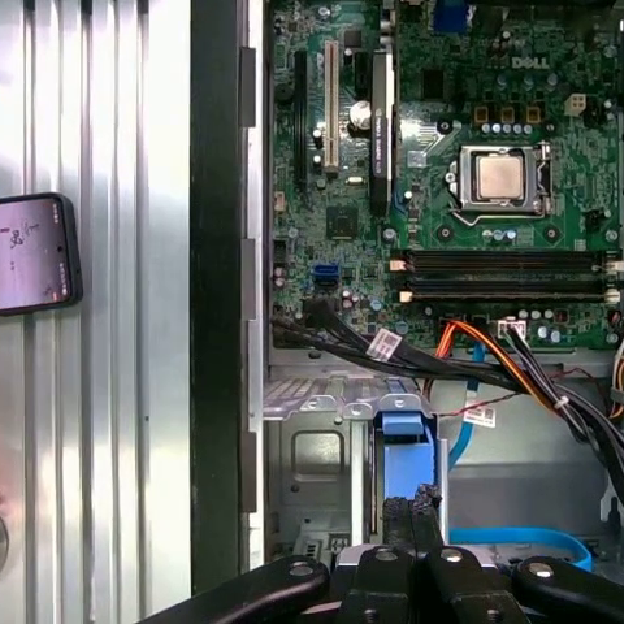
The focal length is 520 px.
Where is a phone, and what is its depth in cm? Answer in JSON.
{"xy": [21, 265], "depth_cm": 34.9}
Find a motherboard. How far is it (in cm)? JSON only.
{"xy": [446, 146], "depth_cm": 35.7}
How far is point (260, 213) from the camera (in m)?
0.209
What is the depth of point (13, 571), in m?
0.363
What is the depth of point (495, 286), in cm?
34.8
